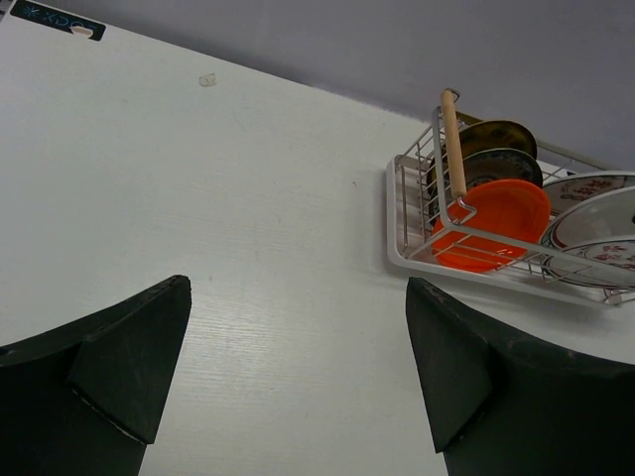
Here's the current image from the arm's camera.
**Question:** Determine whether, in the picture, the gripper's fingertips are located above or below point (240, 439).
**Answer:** In the picture, the gripper's fingertips are above point (240, 439).

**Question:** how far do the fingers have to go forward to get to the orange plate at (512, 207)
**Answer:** 26 cm along the approach axis.

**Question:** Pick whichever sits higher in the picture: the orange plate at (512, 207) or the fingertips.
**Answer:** In the picture, the orange plate at (512, 207) appears higher than the fingertips.

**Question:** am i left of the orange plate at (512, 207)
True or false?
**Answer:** True

